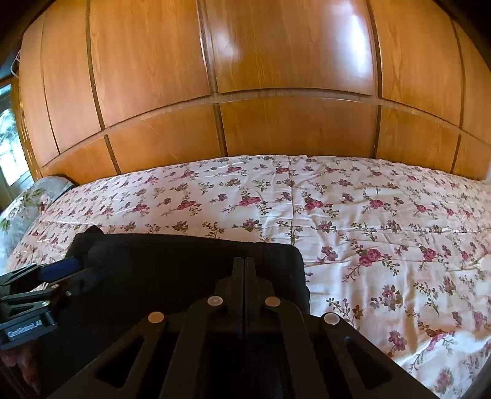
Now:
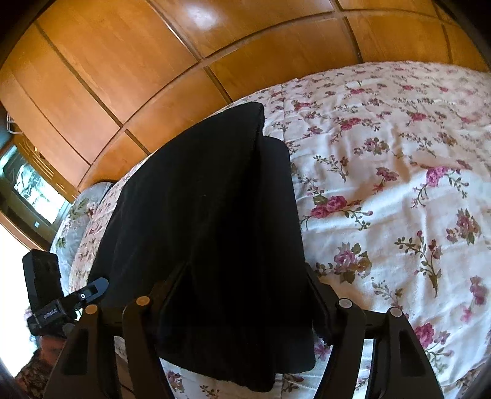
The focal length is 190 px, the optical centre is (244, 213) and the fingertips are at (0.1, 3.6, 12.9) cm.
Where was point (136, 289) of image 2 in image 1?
out of view
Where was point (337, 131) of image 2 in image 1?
[354, 263]
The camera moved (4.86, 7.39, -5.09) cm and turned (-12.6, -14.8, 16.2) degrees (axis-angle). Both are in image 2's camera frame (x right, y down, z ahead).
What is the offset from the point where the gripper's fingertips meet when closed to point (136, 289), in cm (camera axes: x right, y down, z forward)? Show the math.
Same point in image 1: out of view, so can't triangulate
Estimated depth: about 13.0 cm
Right of the camera: about -9.0 cm
Down from the camera: about 6.3 cm
Offset = (right, down, depth) - fingertips = (-9.0, 6.3, 13.0) - (0.1, 3.6, 12.9) = (-9.1, 2.7, 0.1) cm
Between the fingers? no
